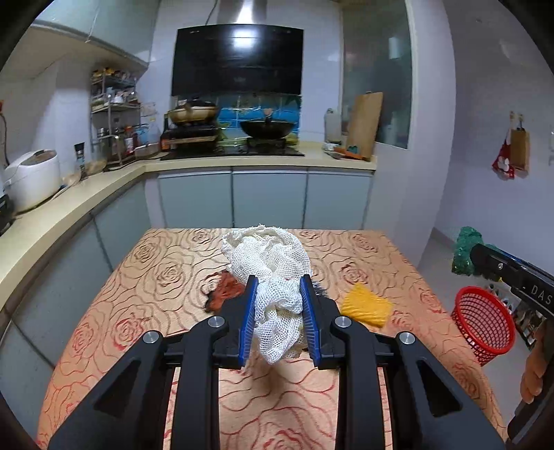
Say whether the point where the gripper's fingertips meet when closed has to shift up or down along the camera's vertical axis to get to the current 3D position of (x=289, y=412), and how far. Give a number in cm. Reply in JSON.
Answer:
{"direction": "down", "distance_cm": 16.6}

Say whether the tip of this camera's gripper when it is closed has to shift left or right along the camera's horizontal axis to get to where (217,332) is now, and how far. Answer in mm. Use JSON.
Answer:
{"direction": "left", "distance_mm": 21}

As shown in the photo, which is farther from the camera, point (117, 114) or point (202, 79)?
point (202, 79)

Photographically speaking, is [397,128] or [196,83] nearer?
[397,128]

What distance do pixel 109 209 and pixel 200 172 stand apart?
0.456m

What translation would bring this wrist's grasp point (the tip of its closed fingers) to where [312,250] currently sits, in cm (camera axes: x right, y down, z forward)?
(7.8, 1.0, 33.8)

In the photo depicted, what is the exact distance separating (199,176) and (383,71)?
3.673 feet

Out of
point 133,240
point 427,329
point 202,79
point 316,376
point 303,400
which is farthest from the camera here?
point 202,79

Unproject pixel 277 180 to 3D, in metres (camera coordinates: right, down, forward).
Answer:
(0.005, -0.237, 1.000)

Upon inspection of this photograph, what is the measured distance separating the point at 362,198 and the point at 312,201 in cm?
29.9

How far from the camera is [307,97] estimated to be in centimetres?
130.3

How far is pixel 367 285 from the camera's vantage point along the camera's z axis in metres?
0.366

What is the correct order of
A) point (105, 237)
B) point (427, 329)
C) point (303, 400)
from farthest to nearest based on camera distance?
point (105, 237) > point (427, 329) > point (303, 400)

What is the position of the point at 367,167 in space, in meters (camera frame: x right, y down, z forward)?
(0.486, -0.335, 1.039)

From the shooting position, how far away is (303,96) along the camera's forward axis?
1299 millimetres

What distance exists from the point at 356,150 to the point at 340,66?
2.551 feet

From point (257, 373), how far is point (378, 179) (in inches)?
42.56

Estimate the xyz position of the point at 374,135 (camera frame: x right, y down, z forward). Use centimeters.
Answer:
(52.0, -50.2, 97.4)

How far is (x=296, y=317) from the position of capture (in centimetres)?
10.6

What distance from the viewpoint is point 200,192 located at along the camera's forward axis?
958 millimetres

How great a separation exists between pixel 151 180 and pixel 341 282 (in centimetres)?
94.8

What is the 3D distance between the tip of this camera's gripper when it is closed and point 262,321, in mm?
31

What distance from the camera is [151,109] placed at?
1124 mm

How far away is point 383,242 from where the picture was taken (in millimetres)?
510

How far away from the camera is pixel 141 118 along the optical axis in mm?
1131

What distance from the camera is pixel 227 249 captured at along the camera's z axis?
0.516ft

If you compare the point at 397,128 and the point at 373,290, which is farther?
the point at 397,128
